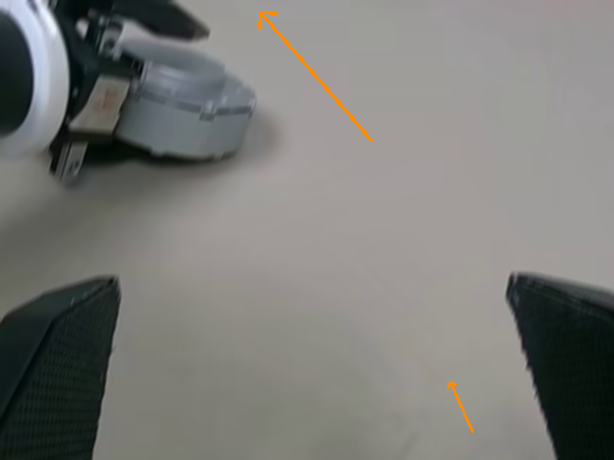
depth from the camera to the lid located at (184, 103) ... 0.255 m.
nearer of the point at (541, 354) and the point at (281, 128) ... The point at (541, 354).
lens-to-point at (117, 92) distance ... 0.236 m.
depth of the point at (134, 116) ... 0.254 m.
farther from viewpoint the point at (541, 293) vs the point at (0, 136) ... The point at (0, 136).
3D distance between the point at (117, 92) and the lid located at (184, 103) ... 0.031 m.
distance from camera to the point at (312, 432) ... 0.174 m.
